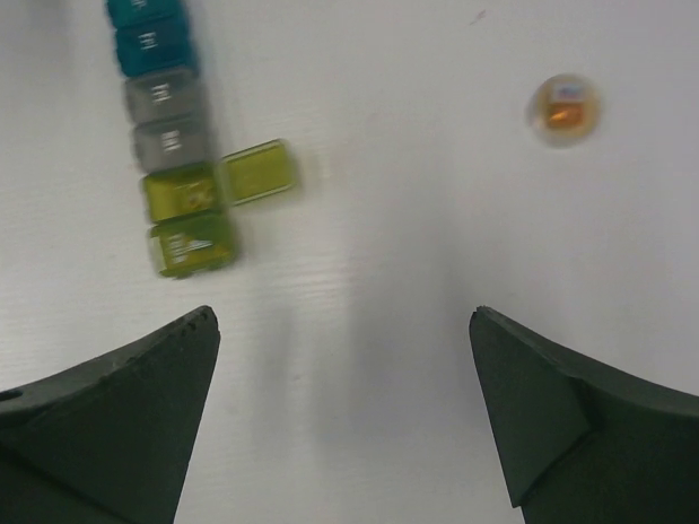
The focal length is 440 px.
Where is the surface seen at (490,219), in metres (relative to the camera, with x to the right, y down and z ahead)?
(0.082, -0.025, 0.255)

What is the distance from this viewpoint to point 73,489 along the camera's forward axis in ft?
0.23

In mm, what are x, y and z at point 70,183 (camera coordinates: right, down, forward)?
(-168, -47, 262)

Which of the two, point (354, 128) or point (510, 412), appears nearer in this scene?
point (510, 412)

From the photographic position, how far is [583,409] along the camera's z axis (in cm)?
8.0

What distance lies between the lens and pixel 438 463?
0.799 ft

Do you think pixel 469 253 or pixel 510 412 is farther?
pixel 469 253

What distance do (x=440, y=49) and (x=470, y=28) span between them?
0.073 ft

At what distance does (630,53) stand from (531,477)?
0.27m

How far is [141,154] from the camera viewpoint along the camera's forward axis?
0.24 metres

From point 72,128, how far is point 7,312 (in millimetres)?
116

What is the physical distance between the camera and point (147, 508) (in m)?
0.10

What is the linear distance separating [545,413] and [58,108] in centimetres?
30.7

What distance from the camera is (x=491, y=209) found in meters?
0.26

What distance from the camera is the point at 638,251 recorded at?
25.2cm

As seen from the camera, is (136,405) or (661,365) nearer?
(136,405)

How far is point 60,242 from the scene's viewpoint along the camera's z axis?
0.26 meters

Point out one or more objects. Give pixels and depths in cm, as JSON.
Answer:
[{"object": "small vial", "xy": [565, 107], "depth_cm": 24.7}]
